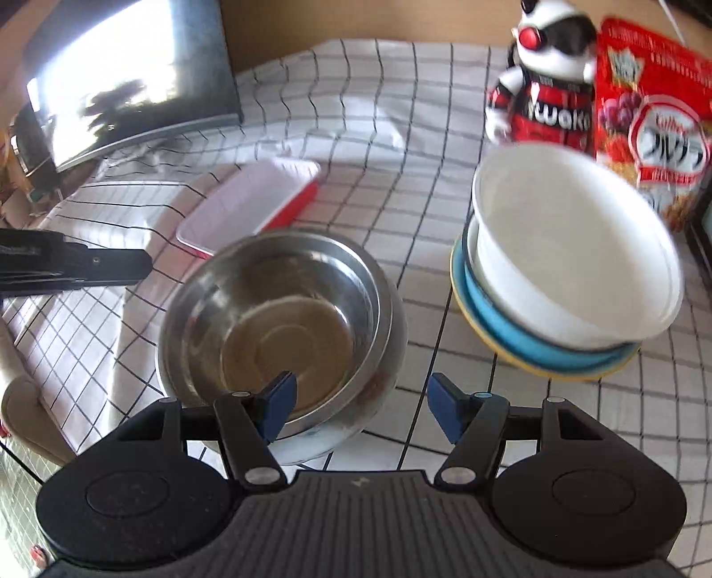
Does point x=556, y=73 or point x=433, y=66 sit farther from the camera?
Point x=433, y=66.

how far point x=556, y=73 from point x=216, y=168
0.45 m.

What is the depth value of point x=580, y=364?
0.15 m.

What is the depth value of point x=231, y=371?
0.24 m.

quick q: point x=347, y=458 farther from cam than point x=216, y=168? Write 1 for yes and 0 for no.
0

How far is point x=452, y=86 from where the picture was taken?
0.37 m.

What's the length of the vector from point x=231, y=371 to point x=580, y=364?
0.24 m.

